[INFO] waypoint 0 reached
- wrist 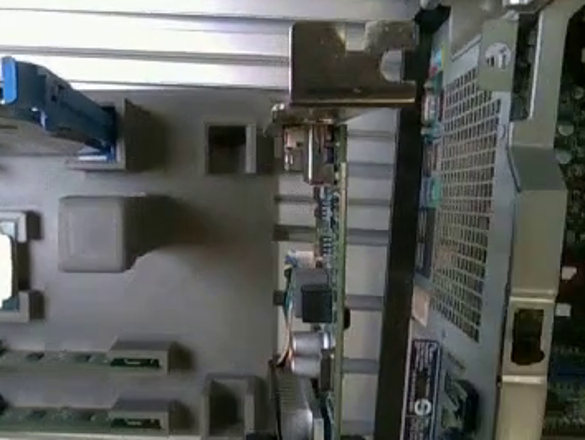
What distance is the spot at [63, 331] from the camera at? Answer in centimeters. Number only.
38.4
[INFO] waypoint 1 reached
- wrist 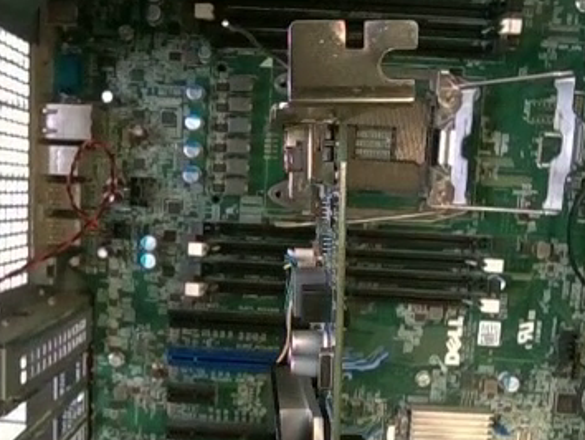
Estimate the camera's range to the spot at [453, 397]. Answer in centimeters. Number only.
34.1
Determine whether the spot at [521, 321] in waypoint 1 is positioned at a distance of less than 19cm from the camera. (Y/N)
N
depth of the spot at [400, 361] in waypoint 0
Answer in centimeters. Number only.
37.8
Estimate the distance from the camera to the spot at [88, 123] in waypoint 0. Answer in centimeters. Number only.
30.3
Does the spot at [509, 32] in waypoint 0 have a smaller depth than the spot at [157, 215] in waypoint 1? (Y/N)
Y
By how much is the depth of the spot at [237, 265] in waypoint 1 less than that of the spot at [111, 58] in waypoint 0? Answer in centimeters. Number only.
5.3
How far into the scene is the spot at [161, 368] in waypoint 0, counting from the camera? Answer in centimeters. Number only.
36.3
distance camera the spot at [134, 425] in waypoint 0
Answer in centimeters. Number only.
36.3
